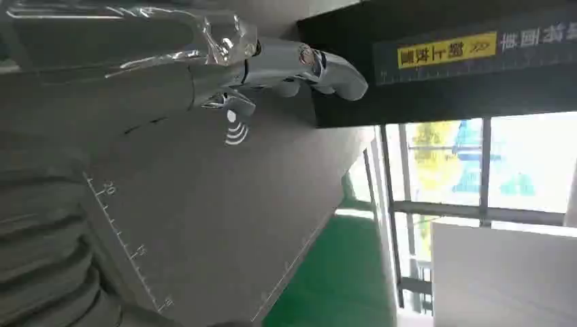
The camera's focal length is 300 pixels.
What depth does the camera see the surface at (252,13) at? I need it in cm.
28
